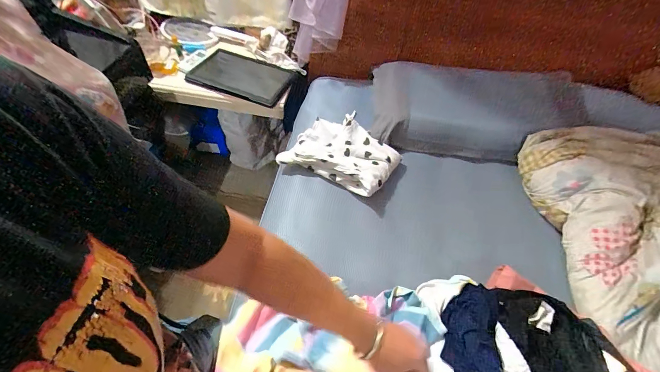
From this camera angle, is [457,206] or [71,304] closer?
[71,304]

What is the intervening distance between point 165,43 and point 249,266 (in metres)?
1.180

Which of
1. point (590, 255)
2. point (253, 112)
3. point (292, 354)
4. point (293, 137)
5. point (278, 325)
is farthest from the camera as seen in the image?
point (293, 137)

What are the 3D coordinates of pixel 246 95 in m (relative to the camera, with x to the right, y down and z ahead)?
(-0.282, -0.305, 1.029)

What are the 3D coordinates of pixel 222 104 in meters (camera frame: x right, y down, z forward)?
(-0.378, -0.284, 1.071)

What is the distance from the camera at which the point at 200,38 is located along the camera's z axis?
3.975 ft

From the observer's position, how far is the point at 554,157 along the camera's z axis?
0.817 metres

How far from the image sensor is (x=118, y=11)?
1104mm

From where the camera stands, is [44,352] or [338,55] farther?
[338,55]

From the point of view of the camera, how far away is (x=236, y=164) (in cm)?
139.2

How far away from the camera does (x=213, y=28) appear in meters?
1.225

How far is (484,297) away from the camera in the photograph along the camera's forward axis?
2.098 ft

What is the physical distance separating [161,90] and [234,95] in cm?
28.1

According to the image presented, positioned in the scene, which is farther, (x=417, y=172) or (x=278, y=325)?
(x=417, y=172)

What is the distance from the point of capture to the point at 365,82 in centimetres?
118.1

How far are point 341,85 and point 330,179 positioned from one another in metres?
0.462

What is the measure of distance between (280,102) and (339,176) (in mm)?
389

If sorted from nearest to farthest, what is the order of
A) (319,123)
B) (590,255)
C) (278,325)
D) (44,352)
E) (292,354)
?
(44,352)
(292,354)
(278,325)
(590,255)
(319,123)

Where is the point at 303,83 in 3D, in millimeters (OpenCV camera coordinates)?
(-104, -397, 1188)

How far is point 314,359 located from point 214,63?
127.1 cm

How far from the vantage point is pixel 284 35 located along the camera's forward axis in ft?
3.851

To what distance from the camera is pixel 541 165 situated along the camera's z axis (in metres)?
0.829

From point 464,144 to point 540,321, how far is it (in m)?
0.529
